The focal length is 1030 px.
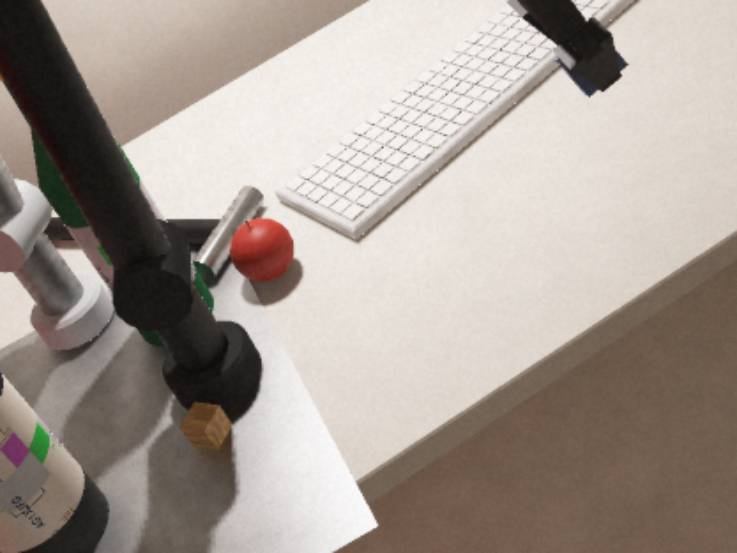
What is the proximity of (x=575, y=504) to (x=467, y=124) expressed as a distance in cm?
93.1

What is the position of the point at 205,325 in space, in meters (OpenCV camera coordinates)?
(-0.131, 0.040, 0.828)

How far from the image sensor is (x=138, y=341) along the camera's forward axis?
961 millimetres

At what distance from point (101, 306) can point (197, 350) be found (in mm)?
197

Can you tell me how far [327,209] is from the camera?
0.99 metres

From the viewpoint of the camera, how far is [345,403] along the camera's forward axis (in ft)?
2.68

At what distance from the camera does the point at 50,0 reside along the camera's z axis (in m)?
1.24

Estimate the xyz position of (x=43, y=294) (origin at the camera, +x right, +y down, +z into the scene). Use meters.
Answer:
(-0.305, 0.017, 0.956)

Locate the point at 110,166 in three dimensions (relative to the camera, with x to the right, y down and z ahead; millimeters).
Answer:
(-182, -77, 719)

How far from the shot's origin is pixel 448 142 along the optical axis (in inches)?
39.36

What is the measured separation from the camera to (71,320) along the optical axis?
0.96 meters

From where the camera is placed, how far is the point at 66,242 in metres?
1.14

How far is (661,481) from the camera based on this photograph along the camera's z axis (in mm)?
1714

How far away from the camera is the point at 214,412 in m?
0.82
